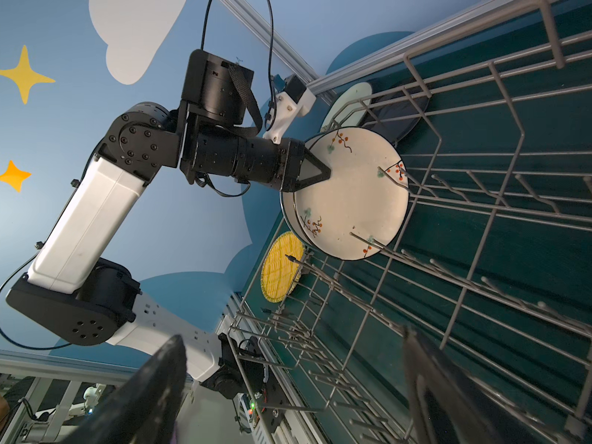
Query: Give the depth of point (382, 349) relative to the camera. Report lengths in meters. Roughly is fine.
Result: 0.40 m.
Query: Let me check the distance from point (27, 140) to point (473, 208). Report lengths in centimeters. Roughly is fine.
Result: 89 cm.
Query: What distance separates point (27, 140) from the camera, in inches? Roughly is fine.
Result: 21 in.
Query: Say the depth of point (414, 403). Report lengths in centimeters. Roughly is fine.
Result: 9 cm.
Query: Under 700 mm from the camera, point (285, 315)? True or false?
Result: True.
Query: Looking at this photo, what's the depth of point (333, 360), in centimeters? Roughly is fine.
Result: 45 cm.
